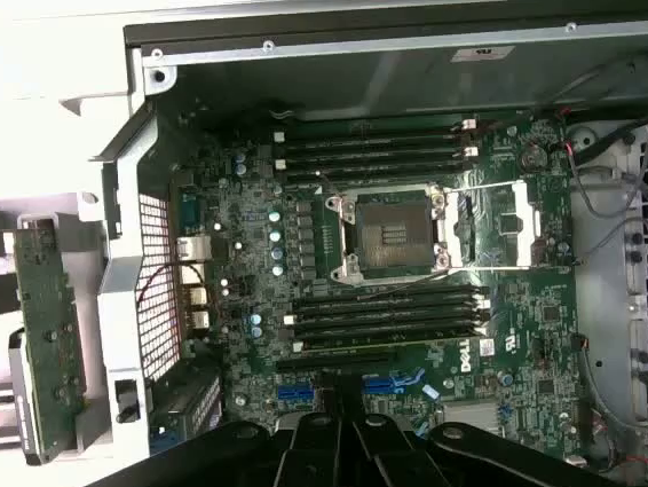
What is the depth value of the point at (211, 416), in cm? Depth: 30.3 cm.
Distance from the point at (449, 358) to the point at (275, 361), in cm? Approximately 13.7 cm.
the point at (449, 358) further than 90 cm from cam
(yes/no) No.
